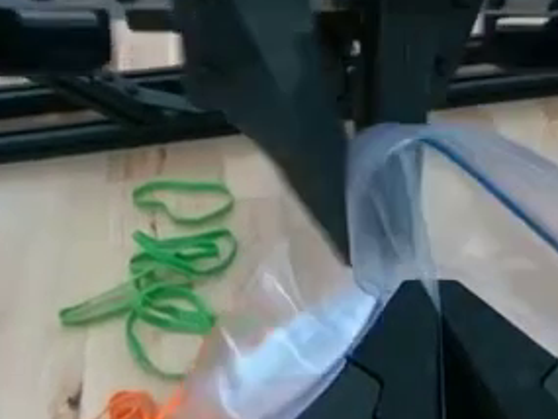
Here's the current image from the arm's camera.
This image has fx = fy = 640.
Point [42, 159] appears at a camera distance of 0.516 metres.
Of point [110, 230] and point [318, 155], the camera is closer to point [318, 155].
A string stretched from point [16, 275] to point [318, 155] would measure 0.362 metres.
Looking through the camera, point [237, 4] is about 0.138 metres away.
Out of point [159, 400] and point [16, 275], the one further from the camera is point [16, 275].
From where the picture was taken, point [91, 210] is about 0.476 metres away.
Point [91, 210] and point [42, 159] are 0.072 metres apart.
